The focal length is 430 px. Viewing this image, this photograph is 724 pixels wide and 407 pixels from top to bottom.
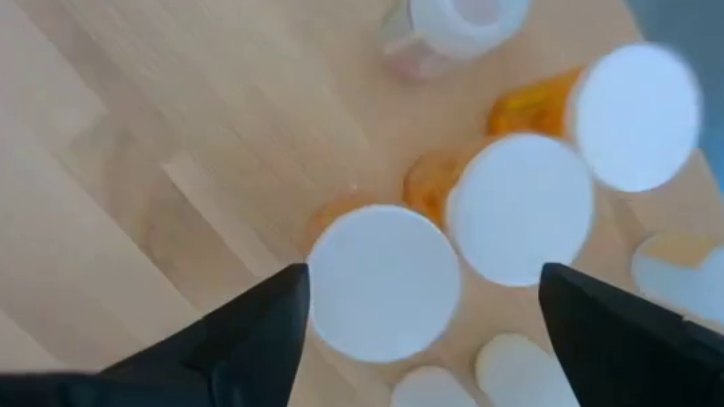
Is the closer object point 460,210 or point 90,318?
point 460,210

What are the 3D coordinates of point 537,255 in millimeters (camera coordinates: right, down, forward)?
(53, 16, 127)

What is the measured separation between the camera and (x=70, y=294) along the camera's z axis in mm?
304

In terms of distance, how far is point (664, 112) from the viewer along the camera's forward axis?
131 millimetres

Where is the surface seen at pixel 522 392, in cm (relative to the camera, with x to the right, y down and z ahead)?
(6.2, 7.3, 16.2)

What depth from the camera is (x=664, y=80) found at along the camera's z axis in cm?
13.1

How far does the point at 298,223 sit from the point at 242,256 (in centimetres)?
15.8

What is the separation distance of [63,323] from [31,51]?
183 mm

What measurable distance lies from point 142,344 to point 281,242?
20.5cm

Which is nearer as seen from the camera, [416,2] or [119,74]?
[416,2]

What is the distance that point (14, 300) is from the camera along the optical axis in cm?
29.9

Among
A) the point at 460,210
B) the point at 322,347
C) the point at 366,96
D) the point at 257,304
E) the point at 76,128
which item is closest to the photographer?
the point at 257,304

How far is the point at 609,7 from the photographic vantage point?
195 millimetres

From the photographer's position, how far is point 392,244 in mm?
119

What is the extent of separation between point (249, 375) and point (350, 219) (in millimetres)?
53

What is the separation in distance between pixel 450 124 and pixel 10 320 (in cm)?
32.1

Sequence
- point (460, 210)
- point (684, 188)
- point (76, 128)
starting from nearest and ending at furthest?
point (460, 210) < point (684, 188) < point (76, 128)

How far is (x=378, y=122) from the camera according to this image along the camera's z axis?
0.597 ft

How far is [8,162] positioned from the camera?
11.43 inches

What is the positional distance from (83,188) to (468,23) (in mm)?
283

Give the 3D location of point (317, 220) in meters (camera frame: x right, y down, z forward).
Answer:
(-0.018, 0.007, 0.181)

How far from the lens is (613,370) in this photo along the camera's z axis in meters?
0.074

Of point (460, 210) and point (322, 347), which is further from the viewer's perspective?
point (322, 347)
